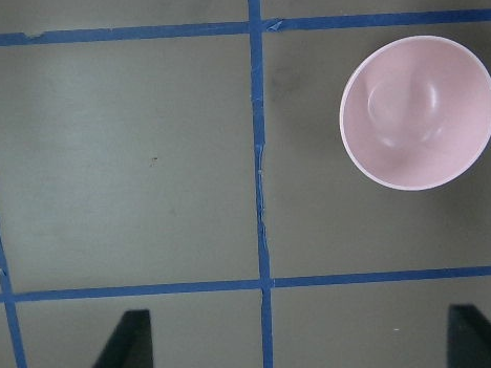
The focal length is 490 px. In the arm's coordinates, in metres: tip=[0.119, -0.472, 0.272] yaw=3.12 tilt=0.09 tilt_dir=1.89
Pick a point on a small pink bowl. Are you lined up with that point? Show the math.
Small pink bowl: at (418, 109)
Where the gripper would land: (266, 152)
Gap right in the image: about 0.131 m
Gap up in the image: about 0.034 m
Image right, in the arm's axes = (cos(yaw), sin(yaw)) = (cos(3.12), sin(3.12)) = (-1.000, 0.022)
Image up, in the arm's axes = (-sin(yaw), cos(yaw)) = (-0.022, -1.000)
Move = gap right * image right + gap up * image up = 0.131 * (-1.000, 0.022) + 0.034 * (-0.022, -1.000) = (-0.132, -0.031) m
New position = tip + move = (0.119, -0.472) + (-0.132, -0.031) = (-0.013, -0.503) m
Length of the move = sqrt((-0.132)^2 + (-0.031)^2) = 0.136 m
Lined up (within 0.02 m)? 0.136 >= 0.02, so no
